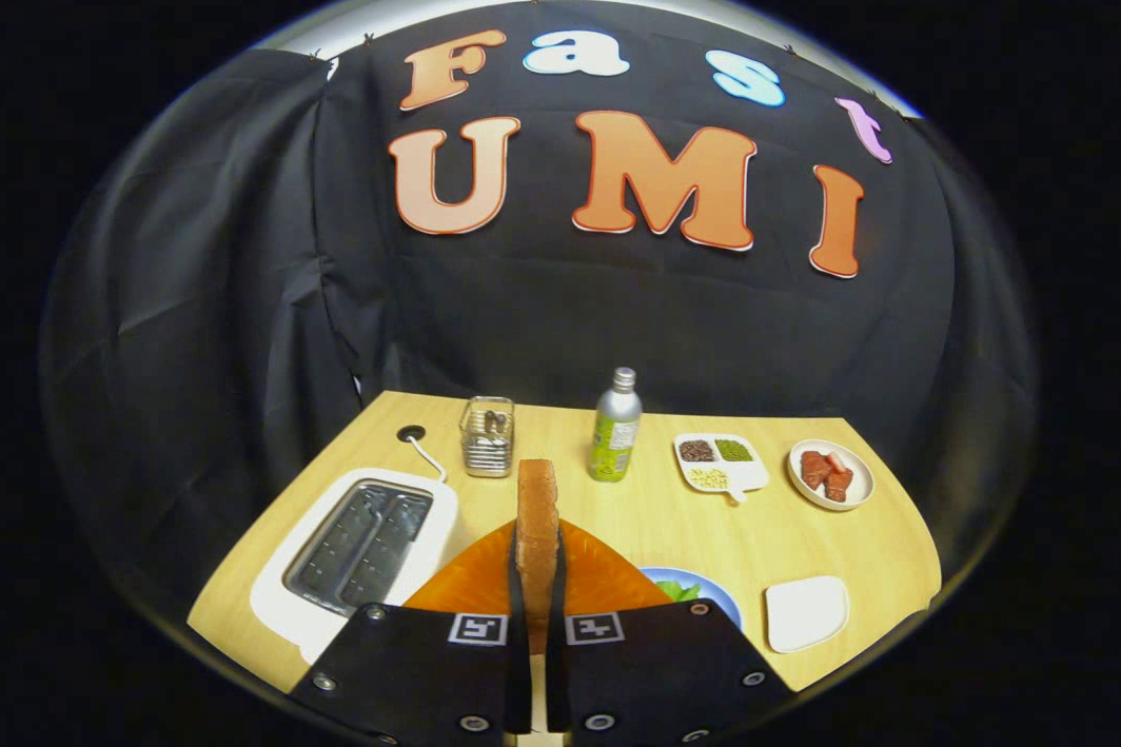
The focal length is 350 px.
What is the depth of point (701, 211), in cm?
52.6
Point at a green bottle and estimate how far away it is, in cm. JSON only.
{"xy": [620, 403], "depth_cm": 43.7}
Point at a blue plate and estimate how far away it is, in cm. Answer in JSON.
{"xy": [662, 574], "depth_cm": 30.5}
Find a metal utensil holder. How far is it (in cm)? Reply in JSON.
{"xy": [498, 418], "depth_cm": 43.1}
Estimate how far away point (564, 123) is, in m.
0.490
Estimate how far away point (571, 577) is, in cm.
9.1
